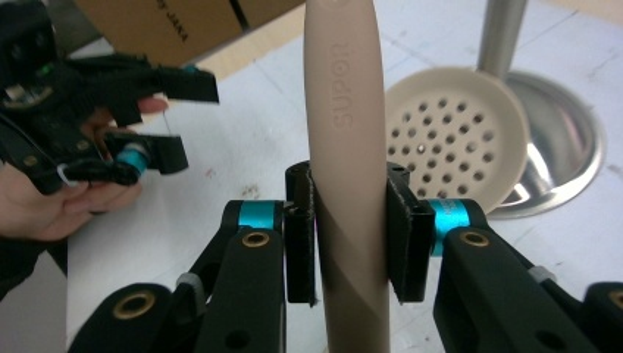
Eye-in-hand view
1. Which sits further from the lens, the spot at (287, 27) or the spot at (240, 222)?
The spot at (287, 27)
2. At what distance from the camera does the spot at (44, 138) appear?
0.169m
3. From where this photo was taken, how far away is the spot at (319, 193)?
0.088m
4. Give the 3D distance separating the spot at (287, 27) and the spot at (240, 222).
0.425m
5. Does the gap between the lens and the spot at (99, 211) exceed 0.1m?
Yes
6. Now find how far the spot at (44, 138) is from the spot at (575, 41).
0.390m
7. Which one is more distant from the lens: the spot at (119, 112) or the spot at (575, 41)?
The spot at (575, 41)
